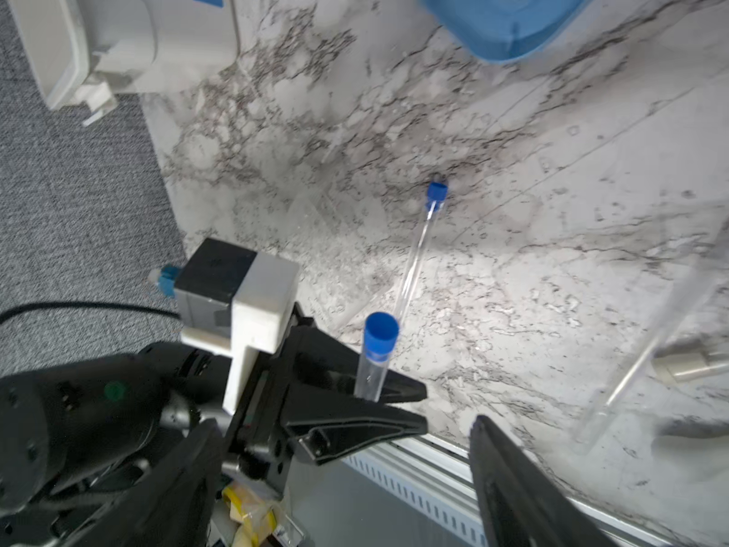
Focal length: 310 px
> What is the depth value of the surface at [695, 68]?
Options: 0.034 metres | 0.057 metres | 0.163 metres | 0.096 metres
0.163 metres
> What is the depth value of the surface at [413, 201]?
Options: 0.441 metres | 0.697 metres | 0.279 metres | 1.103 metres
0.279 metres
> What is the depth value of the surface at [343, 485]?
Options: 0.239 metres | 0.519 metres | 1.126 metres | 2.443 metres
0.519 metres
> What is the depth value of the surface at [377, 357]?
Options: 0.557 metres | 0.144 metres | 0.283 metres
0.144 metres
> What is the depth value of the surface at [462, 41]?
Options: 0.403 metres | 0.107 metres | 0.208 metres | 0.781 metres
0.208 metres
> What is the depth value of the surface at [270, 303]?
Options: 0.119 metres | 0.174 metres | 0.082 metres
0.119 metres
